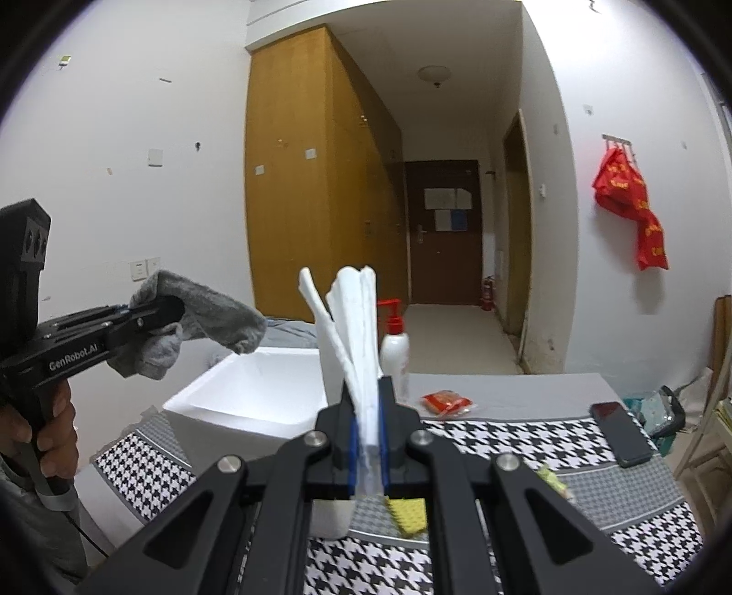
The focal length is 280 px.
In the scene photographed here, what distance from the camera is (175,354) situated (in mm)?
163

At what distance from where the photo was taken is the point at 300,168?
1.410 metres

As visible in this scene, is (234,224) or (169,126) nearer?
(169,126)

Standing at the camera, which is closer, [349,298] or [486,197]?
[349,298]

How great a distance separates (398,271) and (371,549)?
3161 mm

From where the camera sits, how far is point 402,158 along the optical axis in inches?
136.49

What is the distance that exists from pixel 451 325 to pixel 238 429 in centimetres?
311.5

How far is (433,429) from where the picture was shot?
1.358 feet

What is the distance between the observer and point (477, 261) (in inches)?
142.85

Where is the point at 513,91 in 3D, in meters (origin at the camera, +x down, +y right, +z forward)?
(-1.767, 1.180, 1.495)

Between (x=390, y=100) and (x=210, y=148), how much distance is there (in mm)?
2204

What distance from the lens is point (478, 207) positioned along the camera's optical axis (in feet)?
11.200

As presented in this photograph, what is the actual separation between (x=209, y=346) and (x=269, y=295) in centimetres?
51.7

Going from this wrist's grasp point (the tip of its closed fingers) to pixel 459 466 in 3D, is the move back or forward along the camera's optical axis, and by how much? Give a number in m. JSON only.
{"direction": "back", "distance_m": 0.067}

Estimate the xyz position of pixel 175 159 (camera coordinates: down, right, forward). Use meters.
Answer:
(-0.759, -0.953, 1.005)

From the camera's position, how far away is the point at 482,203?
338.1cm

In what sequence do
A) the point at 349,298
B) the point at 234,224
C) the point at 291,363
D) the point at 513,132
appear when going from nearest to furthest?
the point at 349,298
the point at 291,363
the point at 234,224
the point at 513,132

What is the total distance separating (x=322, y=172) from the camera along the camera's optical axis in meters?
1.385

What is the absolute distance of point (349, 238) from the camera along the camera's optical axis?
1760mm

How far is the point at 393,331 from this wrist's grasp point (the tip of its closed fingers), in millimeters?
305

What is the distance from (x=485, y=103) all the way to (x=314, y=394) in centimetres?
340.1

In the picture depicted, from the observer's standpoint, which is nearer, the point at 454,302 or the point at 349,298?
the point at 349,298

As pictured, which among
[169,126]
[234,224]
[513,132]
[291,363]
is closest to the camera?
[291,363]

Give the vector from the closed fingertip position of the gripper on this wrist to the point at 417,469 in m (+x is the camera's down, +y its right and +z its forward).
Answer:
(0.008, 0.013, -0.061)

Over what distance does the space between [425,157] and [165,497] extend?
4.140m

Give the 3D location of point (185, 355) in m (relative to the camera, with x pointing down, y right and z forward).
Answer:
(0.222, -0.918, 1.195)

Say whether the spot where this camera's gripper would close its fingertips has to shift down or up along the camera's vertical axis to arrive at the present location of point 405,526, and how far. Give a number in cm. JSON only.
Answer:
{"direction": "down", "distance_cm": 18.9}
